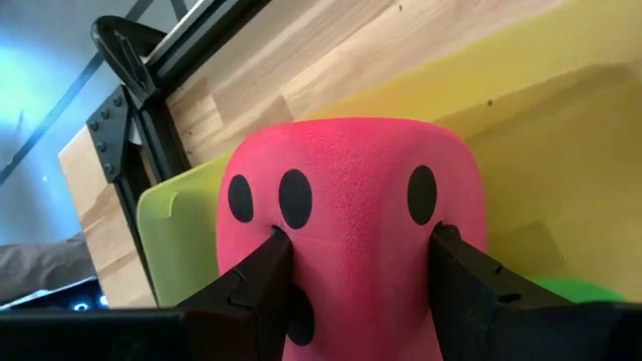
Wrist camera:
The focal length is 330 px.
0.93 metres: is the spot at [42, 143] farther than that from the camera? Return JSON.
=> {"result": true}
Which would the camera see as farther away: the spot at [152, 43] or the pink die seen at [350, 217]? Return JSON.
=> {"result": "spot at [152, 43]"}
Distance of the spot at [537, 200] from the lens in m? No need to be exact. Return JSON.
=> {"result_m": 0.15}
